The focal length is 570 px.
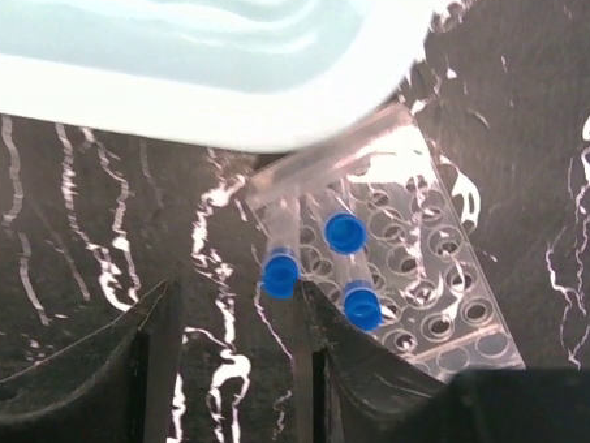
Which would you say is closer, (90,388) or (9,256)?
(90,388)

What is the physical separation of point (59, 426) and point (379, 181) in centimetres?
21.3

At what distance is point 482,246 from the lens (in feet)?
0.917

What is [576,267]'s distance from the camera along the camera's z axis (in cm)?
28.4

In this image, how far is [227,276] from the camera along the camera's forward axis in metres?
0.286

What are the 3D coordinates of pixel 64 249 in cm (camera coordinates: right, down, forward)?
(-11.8, 1.4, 28.1)

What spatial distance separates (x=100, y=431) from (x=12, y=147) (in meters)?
0.223

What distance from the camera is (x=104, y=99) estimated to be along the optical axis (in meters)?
0.107

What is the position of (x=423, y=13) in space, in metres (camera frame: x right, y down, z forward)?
(0.023, -0.037, 0.103)

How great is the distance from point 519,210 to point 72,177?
0.701 feet

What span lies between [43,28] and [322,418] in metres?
0.213

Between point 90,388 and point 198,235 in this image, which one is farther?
point 198,235

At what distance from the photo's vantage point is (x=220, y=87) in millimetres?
108

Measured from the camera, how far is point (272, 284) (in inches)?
7.50

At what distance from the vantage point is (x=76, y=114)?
0.354 ft

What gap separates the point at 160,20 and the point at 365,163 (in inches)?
4.24

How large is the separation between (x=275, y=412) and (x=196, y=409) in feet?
0.149

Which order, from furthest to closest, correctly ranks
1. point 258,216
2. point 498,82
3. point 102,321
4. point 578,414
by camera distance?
1. point 102,321
2. point 258,216
3. point 498,82
4. point 578,414

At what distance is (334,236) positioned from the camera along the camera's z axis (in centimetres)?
19.3

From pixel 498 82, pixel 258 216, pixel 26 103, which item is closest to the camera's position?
pixel 26 103

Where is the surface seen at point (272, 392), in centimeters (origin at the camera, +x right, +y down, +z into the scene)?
(-1.3, 9.5, 31.3)

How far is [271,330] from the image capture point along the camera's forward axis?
0.298 m
